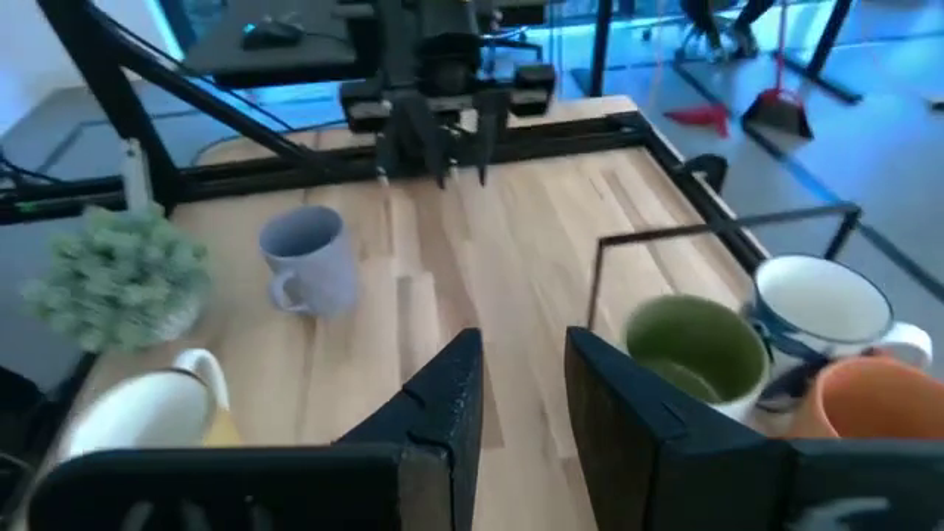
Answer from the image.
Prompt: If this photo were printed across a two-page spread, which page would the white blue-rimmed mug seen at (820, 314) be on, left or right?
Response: right

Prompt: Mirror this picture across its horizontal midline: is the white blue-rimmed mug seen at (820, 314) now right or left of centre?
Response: right

